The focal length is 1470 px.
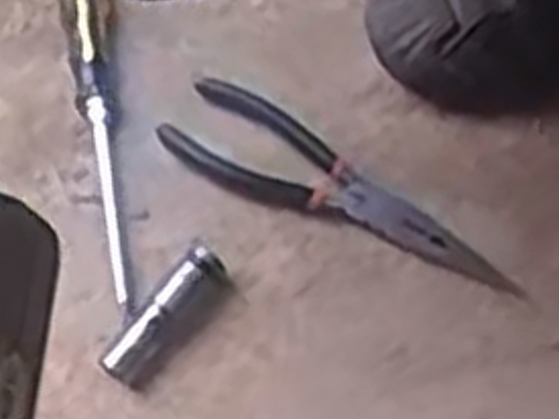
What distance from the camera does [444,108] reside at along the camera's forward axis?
2.559ft

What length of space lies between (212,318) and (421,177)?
0.14 m

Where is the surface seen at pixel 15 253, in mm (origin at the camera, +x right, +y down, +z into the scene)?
(-74, 12, 414)

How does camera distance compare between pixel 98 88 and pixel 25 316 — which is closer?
pixel 25 316

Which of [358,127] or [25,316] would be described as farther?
[358,127]

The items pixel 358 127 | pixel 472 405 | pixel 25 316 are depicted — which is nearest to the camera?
pixel 25 316

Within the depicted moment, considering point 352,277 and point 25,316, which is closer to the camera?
point 25,316

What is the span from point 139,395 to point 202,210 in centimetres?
10.4

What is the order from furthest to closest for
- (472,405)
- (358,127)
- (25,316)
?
(358,127)
(472,405)
(25,316)

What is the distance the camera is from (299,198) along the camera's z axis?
756 mm

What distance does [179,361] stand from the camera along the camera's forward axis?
0.72 metres

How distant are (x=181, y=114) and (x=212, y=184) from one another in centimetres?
4.2

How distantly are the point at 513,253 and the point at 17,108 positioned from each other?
272 mm

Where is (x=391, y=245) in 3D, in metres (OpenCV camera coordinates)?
(0.057, 0.018, 0.746)

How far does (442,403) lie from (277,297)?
0.10 metres

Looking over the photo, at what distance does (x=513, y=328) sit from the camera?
0.73 metres

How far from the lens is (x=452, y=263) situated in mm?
743

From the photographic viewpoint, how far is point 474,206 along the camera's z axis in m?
0.76

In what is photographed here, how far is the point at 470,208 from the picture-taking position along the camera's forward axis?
0.76 meters

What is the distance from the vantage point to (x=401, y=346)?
727mm

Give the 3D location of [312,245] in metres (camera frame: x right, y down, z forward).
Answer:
(0.017, 0.018, 0.750)

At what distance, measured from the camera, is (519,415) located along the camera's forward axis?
2.319ft
